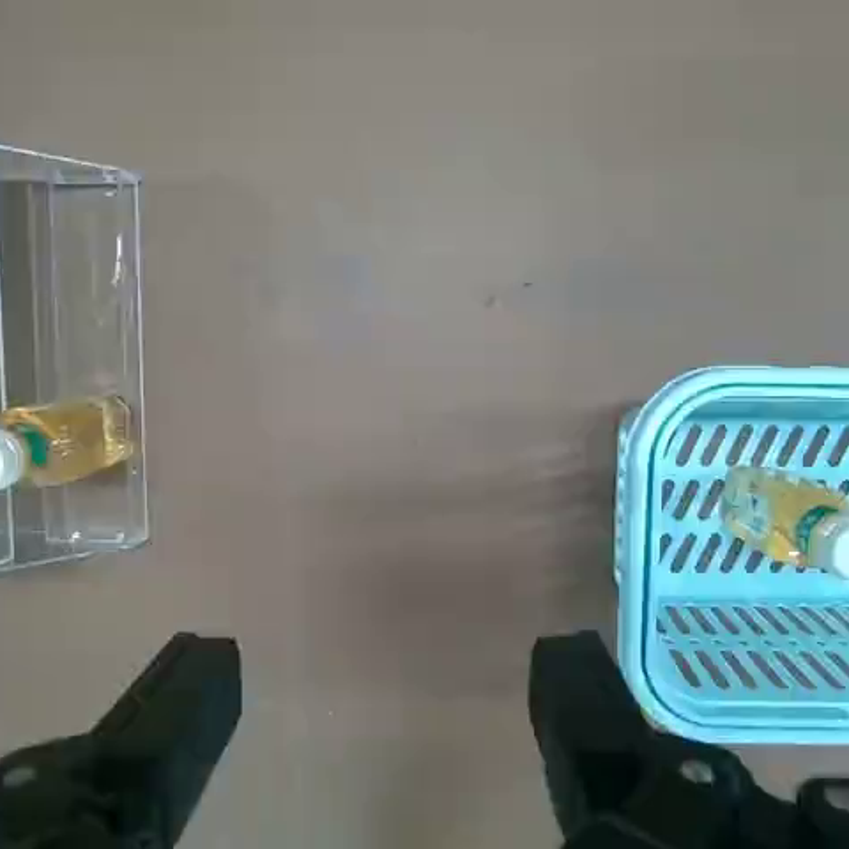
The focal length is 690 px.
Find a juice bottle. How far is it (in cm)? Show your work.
Pixel: (52, 443)
Edges: (33, 406), (44, 485)
Size in the image = sqrt((44 - 33)^2 + (485 - 406)^2) = 80 px
Real size: about 5.8 cm
Distance from the camera = focal length * real size / size in the image = 690 * 5.8 / 80 = 50.0 cm
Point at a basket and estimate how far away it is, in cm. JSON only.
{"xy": [749, 646], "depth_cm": 50.7}
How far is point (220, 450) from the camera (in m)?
0.591
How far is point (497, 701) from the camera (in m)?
0.613
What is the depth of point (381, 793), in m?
0.625
